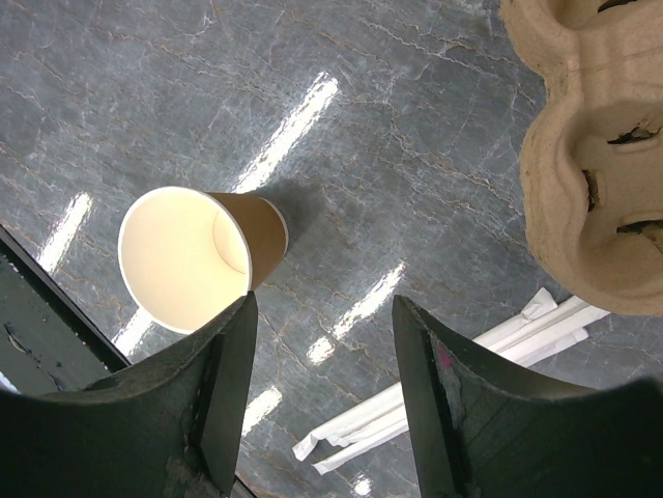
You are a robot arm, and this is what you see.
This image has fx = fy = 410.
Query: Is the spot at pixel (104, 168) further back in the scene than the spot at pixel (396, 156)? Yes or no?
Result: yes
Query: The spot at pixel (375, 288) or the spot at pixel (610, 273): which one is farther away from the camera?
Result: Probably the spot at pixel (375, 288).
Query: Tell me how far into the scene the spot at pixel (344, 157) sits, measured from the camera. A rough figure will do.
Result: About 29 cm.
Query: Tell me the distance from the viewpoint to the spot at pixel (218, 99). A rough figure will do.
Result: 30 cm, roughly.
Query: Let me know the depth of the spot at pixel (276, 125). A rough figure will do.
Result: Close to 30 cm.
Query: Estimate, in the real 3D scene, the distance from the spot at pixel (276, 125) to the spot at pixel (218, 99). A rough figure will do.
Result: About 5 cm.
Query: How long would a straight line from the spot at pixel (396, 156) to the spot at pixel (375, 288) be? A rough figure will do.
Result: approx 10 cm
Query: Distance between the spot at pixel (610, 273) and the spot at pixel (104, 168) please
A rough figure will do.
Result: Around 37 cm, point to point.
